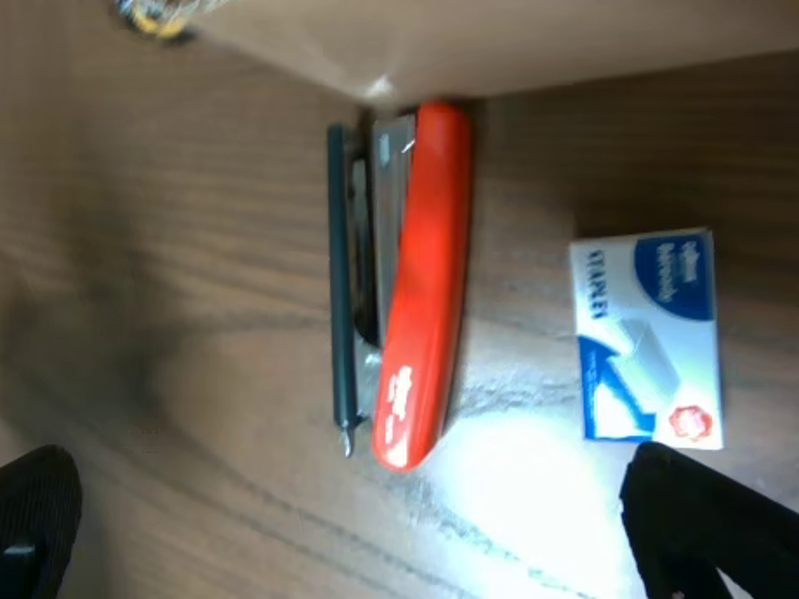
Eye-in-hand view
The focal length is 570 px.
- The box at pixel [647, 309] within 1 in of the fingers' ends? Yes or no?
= No
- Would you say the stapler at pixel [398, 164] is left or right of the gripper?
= right
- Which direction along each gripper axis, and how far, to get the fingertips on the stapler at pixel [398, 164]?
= 0.6 in right; 1.4 in up; 3.3 in forward
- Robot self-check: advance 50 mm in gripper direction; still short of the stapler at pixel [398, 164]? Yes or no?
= Yes
